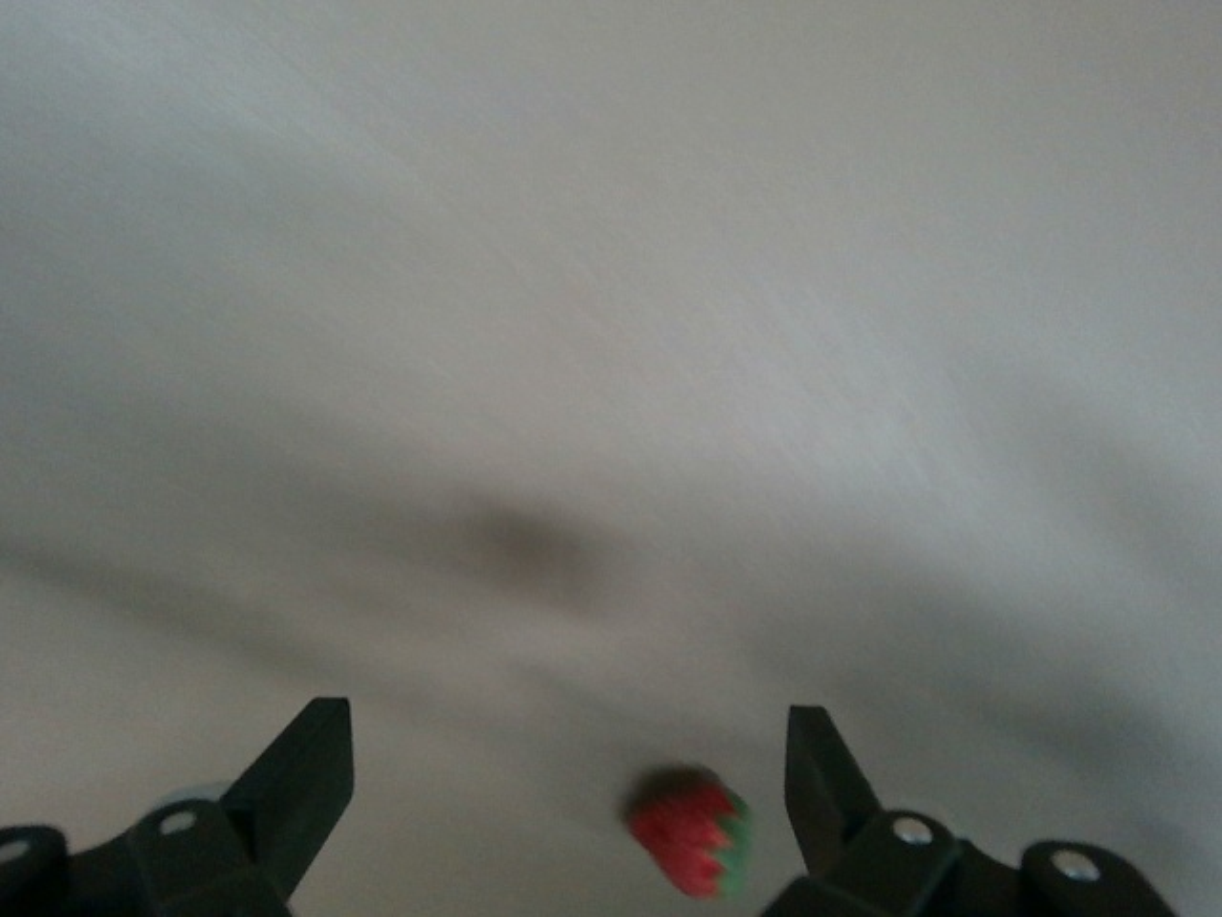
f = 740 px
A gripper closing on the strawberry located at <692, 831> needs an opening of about 0.042 m.
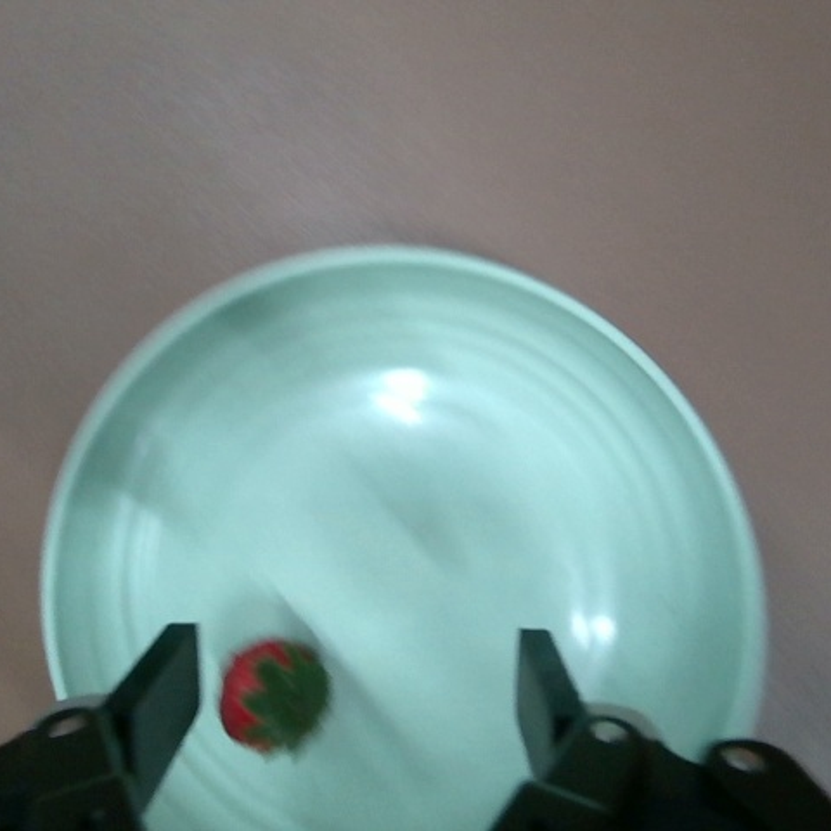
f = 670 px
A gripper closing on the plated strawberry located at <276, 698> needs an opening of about 0.032 m.
